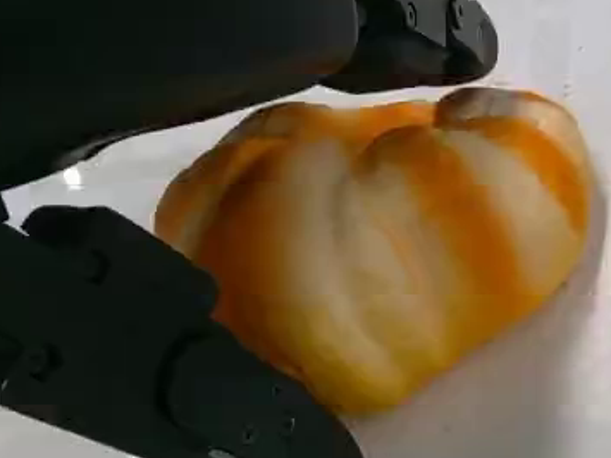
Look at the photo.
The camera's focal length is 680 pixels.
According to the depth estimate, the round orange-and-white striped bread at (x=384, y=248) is 13 centimetres from the camera.
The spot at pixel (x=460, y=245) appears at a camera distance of 13 centimetres.
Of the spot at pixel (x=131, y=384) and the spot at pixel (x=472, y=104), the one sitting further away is the spot at pixel (x=472, y=104).
